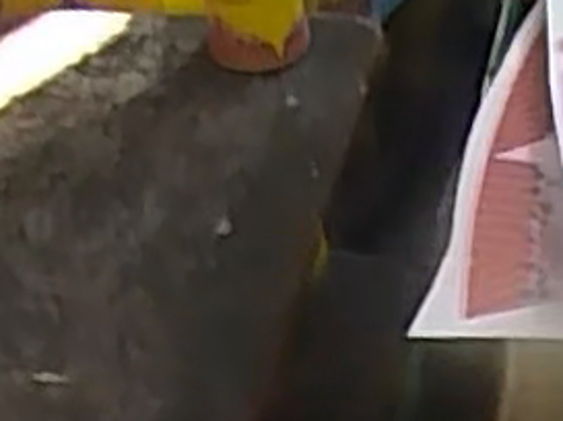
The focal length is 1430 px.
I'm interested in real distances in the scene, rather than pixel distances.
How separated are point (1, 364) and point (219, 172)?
198mm

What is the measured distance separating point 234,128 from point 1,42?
0.193 metres

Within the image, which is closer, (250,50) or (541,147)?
(541,147)

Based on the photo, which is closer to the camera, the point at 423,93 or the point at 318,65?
the point at 318,65

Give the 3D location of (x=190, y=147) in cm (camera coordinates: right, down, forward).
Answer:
(-5.6, -3.8, 87.3)

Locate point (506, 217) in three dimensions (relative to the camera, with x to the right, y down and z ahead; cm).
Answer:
(5.9, 0.2, 38.4)

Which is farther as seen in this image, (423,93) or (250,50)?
(423,93)

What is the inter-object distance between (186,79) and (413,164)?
502 mm

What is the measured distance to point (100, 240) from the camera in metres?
0.827

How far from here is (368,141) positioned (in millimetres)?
1446

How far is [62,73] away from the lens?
94.6cm

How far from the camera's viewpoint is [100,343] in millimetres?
755

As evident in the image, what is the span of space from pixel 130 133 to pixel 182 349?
0.200 metres

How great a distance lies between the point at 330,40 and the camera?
93.8cm

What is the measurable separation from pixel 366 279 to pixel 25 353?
0.374 m

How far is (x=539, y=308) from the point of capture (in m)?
0.346

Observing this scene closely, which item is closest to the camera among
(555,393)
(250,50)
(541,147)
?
(541,147)

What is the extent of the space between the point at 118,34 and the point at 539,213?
638 millimetres

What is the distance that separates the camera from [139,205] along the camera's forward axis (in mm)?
844

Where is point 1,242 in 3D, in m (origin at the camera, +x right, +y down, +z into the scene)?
(-0.164, 0.019, 0.828)

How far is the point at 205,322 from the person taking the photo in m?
0.747

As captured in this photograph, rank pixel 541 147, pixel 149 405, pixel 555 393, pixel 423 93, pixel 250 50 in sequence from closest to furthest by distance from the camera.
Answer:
pixel 541 147
pixel 555 393
pixel 149 405
pixel 250 50
pixel 423 93

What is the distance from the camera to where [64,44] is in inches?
38.13
